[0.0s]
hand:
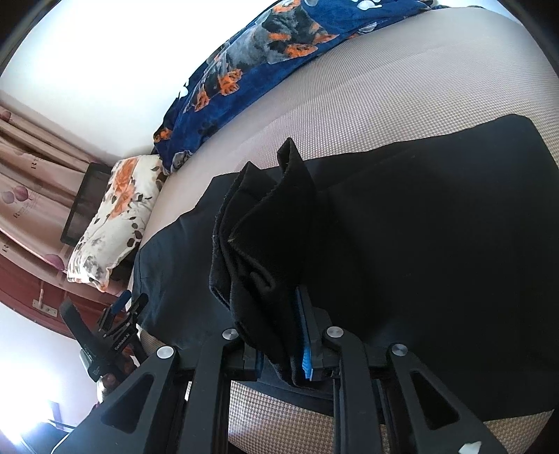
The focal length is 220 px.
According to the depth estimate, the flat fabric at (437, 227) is 9.5 centimeters from the camera.
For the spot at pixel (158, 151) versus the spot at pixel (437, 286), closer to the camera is the spot at pixel (437, 286).
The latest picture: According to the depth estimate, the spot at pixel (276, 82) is 35.6 centimeters from the camera.
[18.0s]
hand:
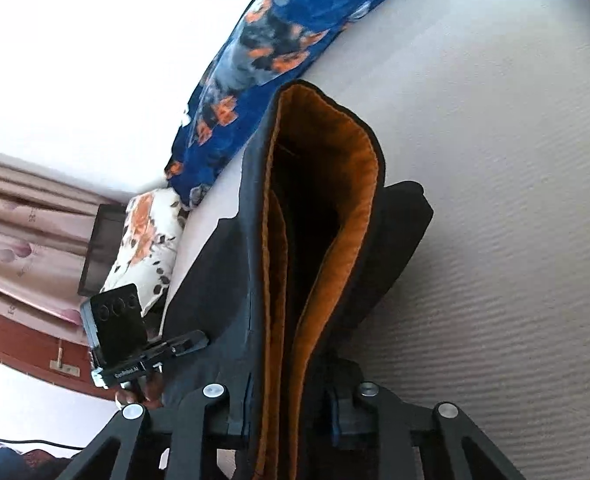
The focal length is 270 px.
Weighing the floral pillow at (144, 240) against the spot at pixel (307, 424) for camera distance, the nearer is the spot at pixel (307, 424).
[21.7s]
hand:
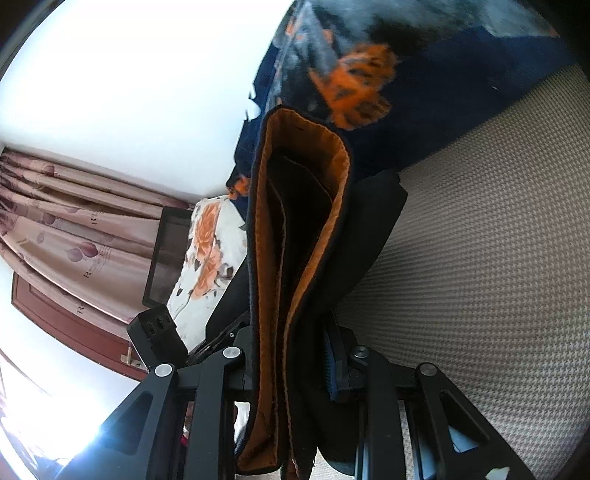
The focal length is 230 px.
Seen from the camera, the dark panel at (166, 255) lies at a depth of 90.5 centimeters.
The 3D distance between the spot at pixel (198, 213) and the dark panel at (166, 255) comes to 29.9 centimeters.
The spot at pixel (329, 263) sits 9.0 centimeters from the camera.
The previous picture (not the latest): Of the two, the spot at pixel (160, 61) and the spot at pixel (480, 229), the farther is the spot at pixel (160, 61).
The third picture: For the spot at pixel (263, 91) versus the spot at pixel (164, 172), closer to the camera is the spot at pixel (263, 91).
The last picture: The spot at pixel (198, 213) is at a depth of 77.7 centimeters.
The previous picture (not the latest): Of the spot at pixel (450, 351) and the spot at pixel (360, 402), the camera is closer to the spot at pixel (360, 402).
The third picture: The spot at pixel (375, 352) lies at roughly 7.5 centimeters from the camera.
